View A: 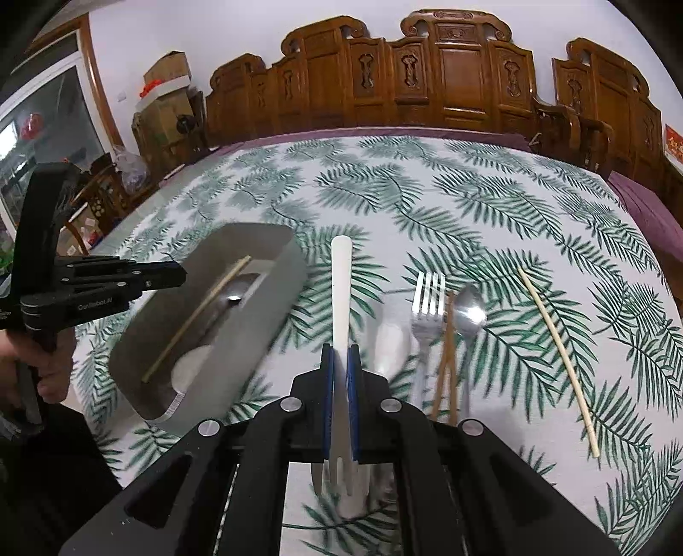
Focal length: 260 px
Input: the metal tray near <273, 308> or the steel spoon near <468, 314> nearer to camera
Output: steel spoon
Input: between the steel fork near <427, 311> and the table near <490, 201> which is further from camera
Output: table
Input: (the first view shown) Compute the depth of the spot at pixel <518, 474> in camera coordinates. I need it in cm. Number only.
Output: 4
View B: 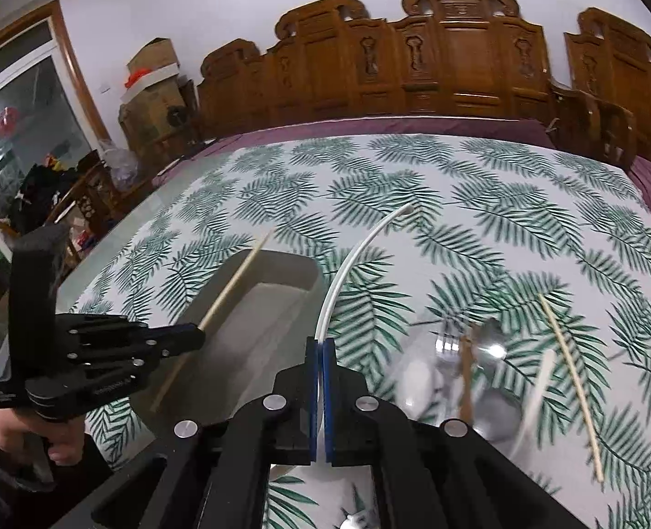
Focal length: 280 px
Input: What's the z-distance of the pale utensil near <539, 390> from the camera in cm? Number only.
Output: 16
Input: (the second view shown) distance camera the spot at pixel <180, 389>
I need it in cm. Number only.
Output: 25
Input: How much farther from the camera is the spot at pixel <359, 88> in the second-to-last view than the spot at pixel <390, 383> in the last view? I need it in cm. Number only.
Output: 82
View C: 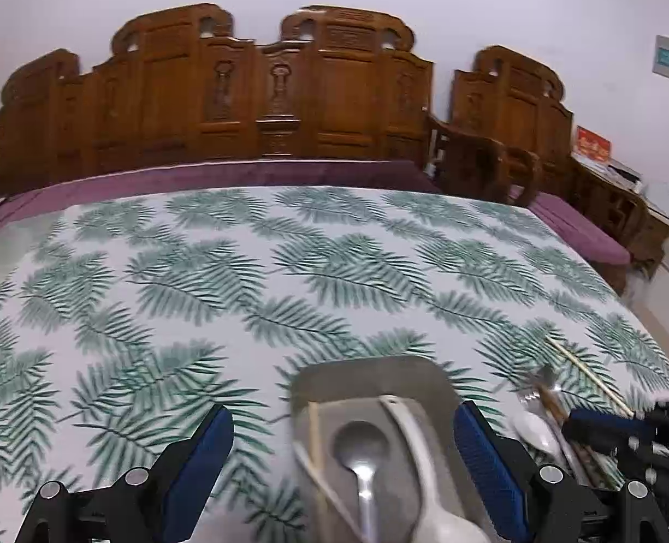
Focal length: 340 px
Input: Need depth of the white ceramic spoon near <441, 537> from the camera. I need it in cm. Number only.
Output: 16
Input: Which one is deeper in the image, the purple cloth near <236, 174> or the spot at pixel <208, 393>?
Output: purple cloth near <236, 174>
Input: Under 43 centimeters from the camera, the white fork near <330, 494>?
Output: Yes.
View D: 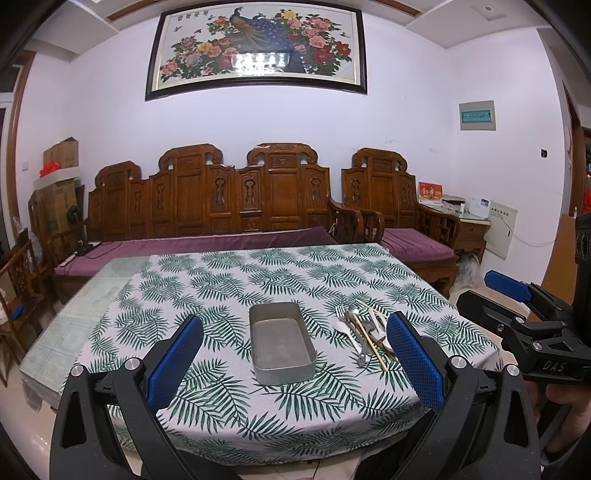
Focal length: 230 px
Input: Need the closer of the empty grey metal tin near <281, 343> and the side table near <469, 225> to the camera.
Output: empty grey metal tin
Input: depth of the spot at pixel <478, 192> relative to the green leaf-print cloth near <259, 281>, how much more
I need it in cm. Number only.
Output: 78
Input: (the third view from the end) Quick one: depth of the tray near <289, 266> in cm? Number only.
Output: 29
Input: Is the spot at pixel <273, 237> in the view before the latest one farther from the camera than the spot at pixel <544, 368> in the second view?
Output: Yes.
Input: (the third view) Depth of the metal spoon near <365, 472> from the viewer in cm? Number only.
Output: 21
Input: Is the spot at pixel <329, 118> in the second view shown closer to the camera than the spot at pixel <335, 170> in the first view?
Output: No.
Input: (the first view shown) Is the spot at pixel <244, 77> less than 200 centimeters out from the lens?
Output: Yes.
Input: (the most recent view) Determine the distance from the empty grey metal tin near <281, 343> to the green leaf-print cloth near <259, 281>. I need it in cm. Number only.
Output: 30
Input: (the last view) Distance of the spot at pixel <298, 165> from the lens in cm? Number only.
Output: 162
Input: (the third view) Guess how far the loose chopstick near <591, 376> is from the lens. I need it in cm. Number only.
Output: 31
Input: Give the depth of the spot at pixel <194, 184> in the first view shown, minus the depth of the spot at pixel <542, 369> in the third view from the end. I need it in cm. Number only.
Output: 47
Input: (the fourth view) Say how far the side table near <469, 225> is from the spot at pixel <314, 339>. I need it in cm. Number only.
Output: 166
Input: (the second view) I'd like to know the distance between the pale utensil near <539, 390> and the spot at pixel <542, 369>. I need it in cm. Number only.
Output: 2
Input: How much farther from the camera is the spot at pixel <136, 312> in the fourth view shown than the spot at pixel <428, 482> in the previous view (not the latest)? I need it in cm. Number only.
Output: 35
